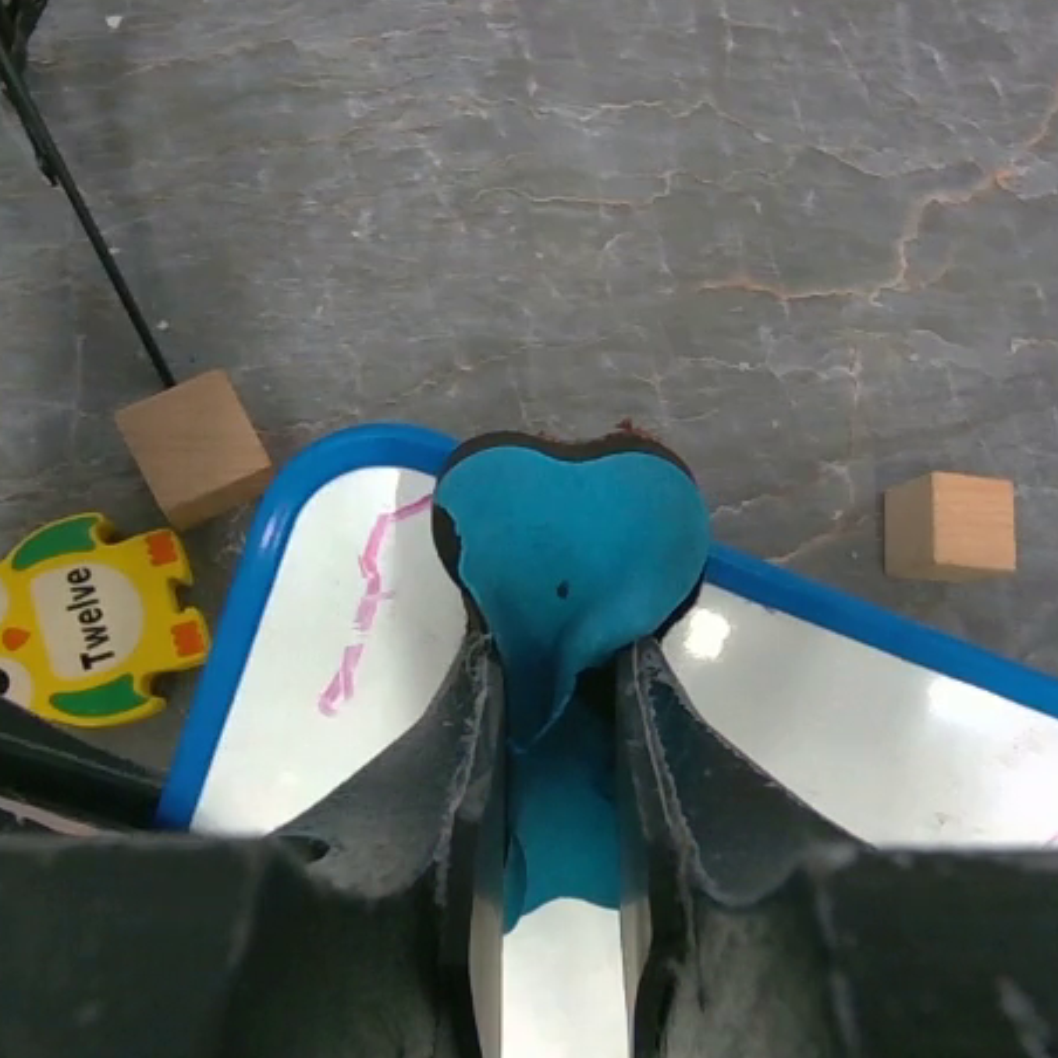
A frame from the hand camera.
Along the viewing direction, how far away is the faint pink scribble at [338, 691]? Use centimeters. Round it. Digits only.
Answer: 16
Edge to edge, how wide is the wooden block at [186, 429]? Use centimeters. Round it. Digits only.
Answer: 3
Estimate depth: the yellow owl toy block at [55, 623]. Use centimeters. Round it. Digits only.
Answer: 25
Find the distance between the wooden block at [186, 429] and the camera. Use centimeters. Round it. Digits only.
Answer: 26
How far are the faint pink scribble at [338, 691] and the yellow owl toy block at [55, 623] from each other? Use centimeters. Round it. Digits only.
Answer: 13
